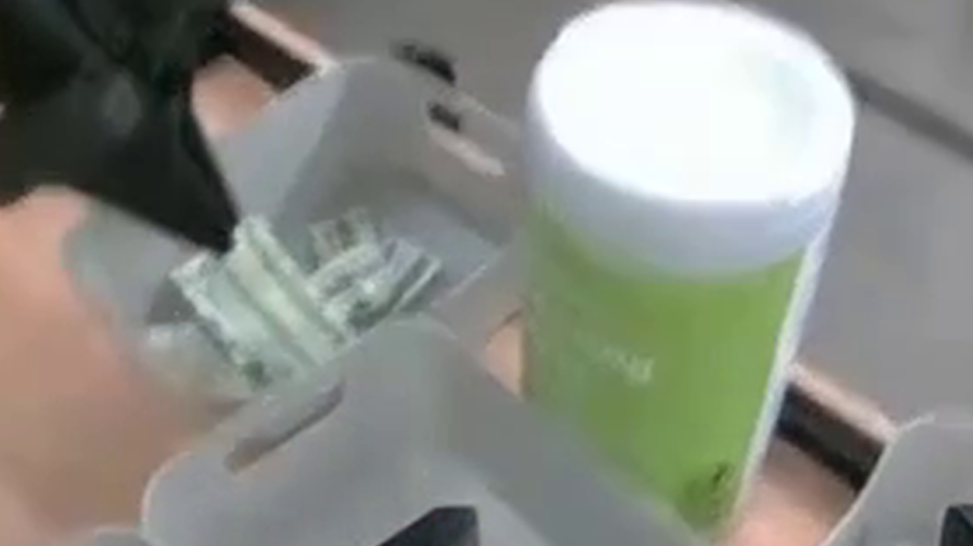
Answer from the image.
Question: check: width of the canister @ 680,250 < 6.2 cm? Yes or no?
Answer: no

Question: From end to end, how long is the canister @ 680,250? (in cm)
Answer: 16.7 cm

